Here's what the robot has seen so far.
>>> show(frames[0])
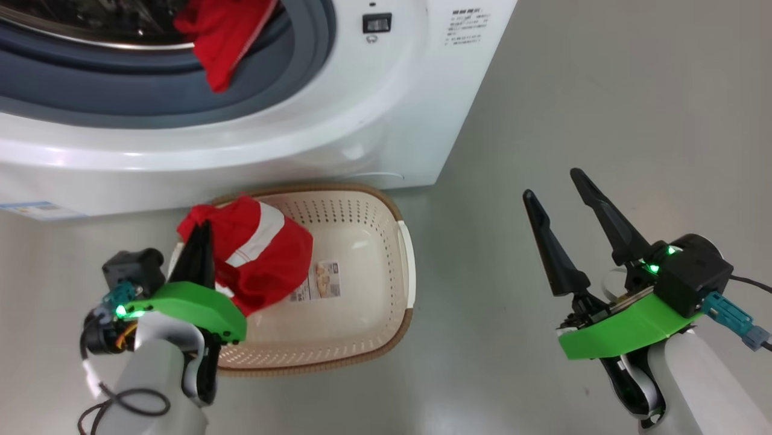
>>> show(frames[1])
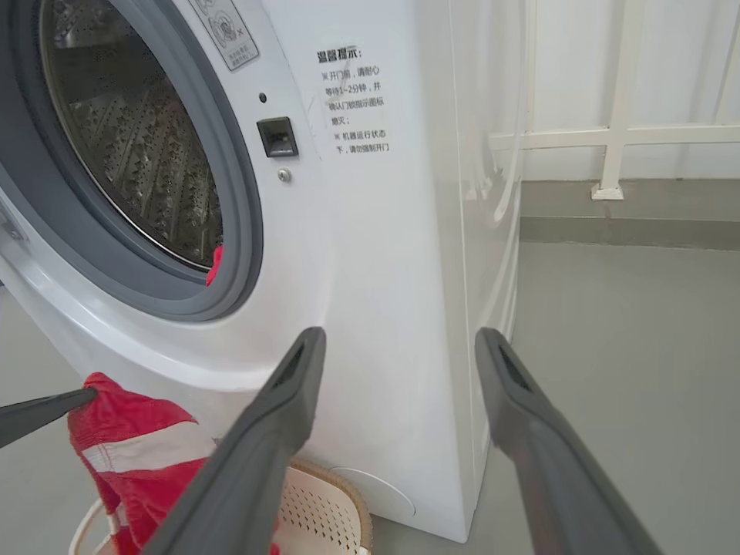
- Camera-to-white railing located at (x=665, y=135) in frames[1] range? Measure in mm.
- Approximately 788 millimeters.
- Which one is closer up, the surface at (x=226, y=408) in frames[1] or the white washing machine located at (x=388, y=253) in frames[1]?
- The white washing machine located at (x=388, y=253) in frames[1].
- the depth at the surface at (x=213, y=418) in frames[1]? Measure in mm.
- 449 millimeters from the camera.
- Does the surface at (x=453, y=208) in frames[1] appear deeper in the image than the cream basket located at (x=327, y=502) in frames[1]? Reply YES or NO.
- NO
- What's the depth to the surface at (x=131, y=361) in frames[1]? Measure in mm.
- Looks like 455 millimeters.
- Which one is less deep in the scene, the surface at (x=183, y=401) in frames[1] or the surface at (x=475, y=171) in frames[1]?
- It's the surface at (x=475, y=171) in frames[1].
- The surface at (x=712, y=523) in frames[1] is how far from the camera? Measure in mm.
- Somewhere near 380 millimeters.
